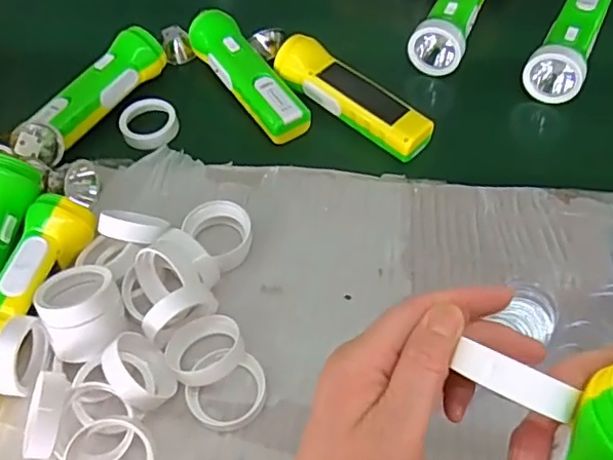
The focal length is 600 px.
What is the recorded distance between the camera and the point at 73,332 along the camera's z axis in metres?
0.400

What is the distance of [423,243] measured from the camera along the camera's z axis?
0.461 m

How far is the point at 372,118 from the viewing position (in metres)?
0.512

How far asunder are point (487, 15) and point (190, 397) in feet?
1.615

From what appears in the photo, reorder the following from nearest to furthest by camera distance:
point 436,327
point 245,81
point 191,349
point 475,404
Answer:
point 436,327 → point 475,404 → point 191,349 → point 245,81

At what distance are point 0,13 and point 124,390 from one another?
0.487 m

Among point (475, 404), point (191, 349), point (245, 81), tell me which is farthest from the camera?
point (245, 81)

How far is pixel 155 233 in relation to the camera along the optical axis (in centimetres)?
43.9

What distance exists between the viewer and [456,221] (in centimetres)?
47.0

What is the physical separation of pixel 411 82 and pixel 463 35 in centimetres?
7.0

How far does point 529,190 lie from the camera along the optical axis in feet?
1.579

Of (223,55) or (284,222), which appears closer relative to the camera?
(284,222)

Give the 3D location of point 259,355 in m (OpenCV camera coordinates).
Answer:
(-0.033, 0.088, 0.424)

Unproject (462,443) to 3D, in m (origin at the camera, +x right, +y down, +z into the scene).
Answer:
(0.100, 0.137, 0.384)

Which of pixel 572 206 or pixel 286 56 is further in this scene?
pixel 286 56

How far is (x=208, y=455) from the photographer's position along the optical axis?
1.285 feet

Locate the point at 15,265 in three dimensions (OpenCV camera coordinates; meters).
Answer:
(-0.203, 0.025, 0.424)

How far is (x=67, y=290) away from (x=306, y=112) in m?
0.242

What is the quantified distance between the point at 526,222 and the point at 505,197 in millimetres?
27

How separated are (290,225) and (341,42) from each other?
1.020ft

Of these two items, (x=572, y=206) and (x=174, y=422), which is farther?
(x=572, y=206)

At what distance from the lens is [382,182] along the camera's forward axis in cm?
49.4

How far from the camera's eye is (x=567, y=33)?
52.3cm
